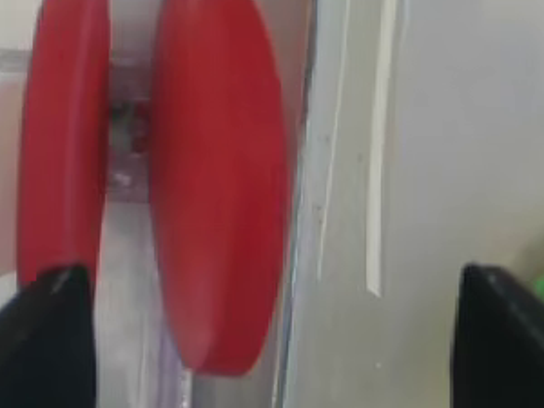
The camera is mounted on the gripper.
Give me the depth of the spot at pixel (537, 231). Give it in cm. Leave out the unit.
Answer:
24.2
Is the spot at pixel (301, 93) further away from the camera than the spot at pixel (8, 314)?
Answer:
Yes.
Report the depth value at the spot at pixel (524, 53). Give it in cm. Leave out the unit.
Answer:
22.5
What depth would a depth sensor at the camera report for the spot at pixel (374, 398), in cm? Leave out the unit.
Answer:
25.7
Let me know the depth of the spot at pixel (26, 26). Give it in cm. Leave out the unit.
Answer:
21.5
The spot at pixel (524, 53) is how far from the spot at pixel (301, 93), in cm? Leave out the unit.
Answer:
5.8
